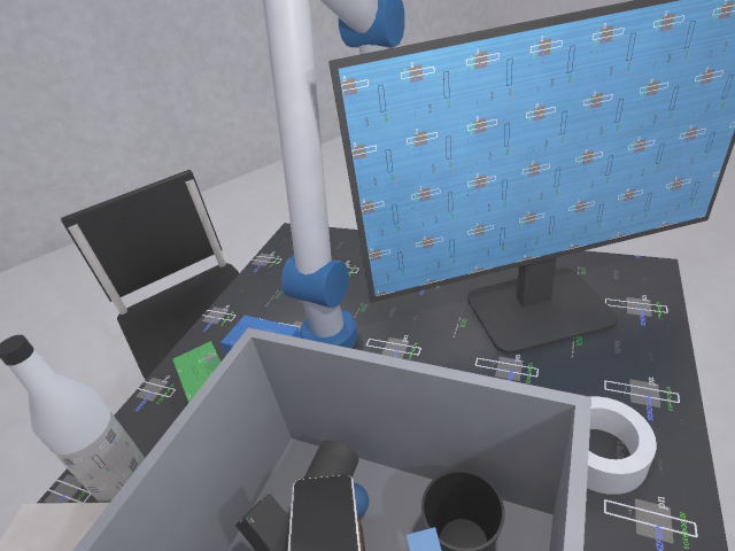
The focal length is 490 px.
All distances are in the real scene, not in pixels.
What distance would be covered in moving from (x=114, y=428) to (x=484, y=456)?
0.47m

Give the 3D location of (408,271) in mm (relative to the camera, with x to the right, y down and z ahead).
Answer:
(64, -6, 764)

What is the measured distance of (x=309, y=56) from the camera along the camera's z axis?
25.04 inches

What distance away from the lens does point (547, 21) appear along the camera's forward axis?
1.919 ft

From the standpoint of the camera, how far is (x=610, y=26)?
60.5 centimetres

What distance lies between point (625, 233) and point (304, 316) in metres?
0.59

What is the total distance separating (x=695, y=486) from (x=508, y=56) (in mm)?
581

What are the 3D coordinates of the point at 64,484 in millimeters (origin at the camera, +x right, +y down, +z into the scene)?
(-453, 313, 727)

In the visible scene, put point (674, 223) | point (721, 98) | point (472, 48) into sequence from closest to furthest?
point (472, 48) → point (721, 98) → point (674, 223)

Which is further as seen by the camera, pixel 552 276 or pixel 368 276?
pixel 552 276

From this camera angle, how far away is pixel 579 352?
793mm

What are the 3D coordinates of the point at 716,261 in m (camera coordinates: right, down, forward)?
(1.571, -0.065, 2.191)

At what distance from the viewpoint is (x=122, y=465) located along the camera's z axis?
0.64 meters

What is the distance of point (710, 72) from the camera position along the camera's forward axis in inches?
26.43

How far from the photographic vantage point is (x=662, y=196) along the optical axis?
2.571ft

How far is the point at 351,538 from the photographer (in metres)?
0.49

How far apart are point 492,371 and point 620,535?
0.28 m

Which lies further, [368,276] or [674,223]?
[674,223]

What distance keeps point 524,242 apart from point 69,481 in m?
0.79

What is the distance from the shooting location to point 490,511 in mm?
559

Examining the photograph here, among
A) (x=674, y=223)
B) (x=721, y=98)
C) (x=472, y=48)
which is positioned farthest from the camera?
(x=674, y=223)

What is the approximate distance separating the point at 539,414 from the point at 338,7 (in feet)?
2.00

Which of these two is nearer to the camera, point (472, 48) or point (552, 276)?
point (472, 48)
